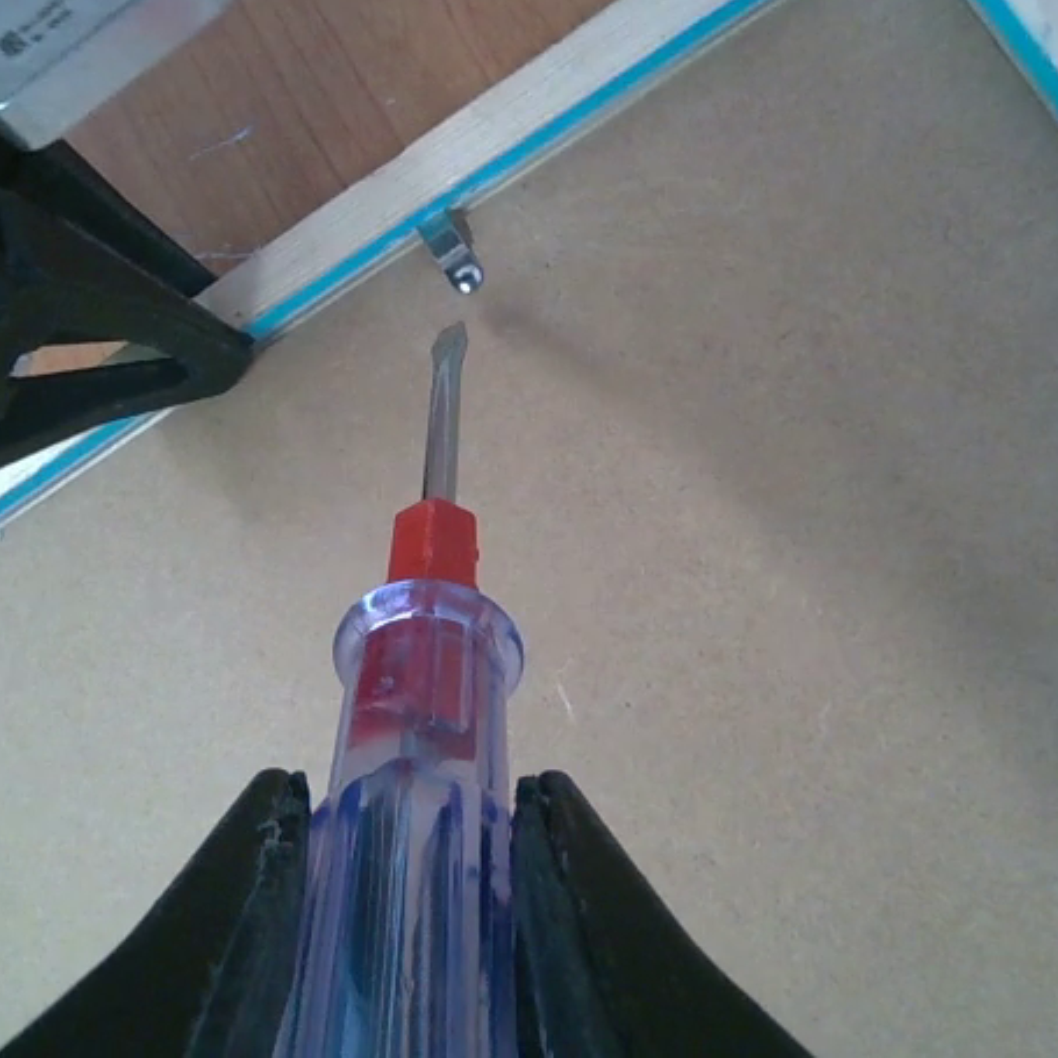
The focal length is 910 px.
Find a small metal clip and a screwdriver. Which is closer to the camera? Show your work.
Small metal clip: pixel (454, 252), depth ≈ 21.3 cm
Screwdriver: pixel (419, 640), depth ≈ 10.9 cm
Compare the depths: 10.9 < 21.3
Closer: screwdriver
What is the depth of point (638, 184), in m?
0.208
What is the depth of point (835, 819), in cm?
19.0
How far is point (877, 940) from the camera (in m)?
0.188
